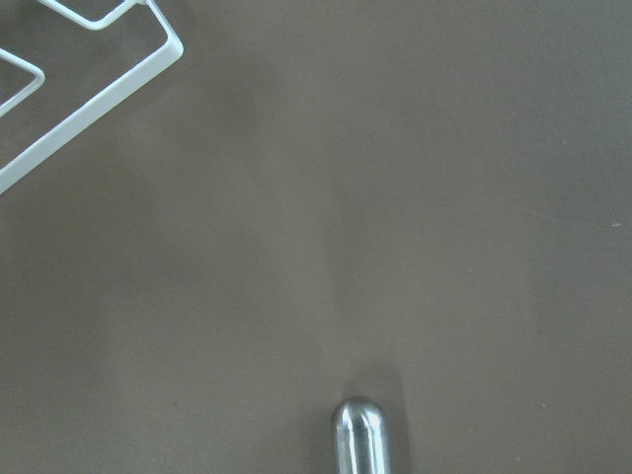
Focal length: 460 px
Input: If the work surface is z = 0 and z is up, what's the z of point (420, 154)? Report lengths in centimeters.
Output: It's 0.0 centimetres up.
